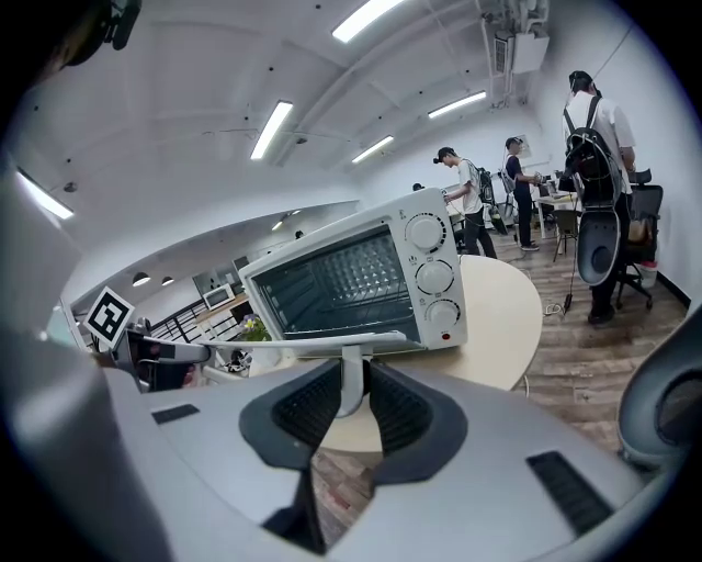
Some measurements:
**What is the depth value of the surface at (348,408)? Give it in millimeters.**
Roughly 95 millimeters.

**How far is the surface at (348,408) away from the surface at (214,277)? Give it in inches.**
215 inches

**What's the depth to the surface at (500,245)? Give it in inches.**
108 inches from the camera.

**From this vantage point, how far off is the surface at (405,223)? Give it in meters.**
About 0.21 meters.

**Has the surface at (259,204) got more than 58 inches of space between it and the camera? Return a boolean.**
true

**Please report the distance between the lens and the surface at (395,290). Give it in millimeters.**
Roughly 512 millimeters.

